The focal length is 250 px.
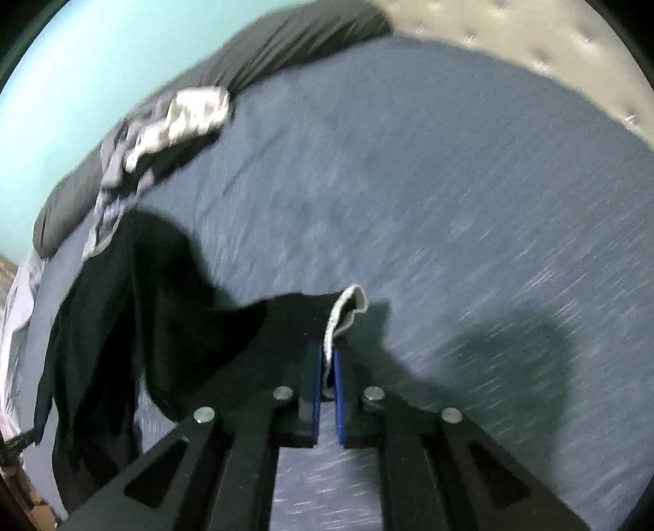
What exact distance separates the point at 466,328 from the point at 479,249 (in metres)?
0.054

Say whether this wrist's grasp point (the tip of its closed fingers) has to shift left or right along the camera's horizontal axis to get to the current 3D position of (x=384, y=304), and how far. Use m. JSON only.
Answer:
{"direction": "right", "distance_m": 0.034}

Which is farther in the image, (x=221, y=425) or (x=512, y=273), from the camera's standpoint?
(x=512, y=273)

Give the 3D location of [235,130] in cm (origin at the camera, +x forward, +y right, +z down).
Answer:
(38.1, -16.6, -27.3)

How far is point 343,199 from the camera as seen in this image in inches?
7.88

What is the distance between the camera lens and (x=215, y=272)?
215mm

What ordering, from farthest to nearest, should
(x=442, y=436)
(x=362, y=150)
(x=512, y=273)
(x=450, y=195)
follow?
(x=362, y=150) → (x=450, y=195) → (x=512, y=273) → (x=442, y=436)

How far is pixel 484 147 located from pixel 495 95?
130 mm

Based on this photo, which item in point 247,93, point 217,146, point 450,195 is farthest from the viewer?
point 247,93

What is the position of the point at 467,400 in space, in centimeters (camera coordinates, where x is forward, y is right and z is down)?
(10.4, 7.3, 6.2)

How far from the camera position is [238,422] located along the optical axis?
0.209 ft

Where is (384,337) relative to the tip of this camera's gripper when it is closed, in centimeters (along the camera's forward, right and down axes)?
(0.9, 3.3, -0.3)

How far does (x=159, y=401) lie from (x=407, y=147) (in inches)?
12.51

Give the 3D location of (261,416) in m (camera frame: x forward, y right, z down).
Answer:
(0.067, -0.020, 0.042)

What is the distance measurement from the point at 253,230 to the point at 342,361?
6.39 inches

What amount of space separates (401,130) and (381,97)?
0.106 meters

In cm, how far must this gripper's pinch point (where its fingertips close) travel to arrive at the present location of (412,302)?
5.7

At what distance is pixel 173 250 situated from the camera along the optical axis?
24.5cm

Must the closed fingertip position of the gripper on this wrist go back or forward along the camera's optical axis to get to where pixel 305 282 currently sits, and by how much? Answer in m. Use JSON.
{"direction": "forward", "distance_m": 0.046}

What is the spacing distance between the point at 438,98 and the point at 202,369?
1.236 ft

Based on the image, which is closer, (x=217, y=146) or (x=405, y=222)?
(x=405, y=222)

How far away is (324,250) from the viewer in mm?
182

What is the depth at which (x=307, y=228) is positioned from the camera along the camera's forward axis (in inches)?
7.81

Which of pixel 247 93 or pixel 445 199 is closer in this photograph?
pixel 445 199

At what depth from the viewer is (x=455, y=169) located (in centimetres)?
17.3

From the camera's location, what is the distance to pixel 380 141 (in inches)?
8.76

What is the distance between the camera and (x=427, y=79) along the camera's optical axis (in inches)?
10.16
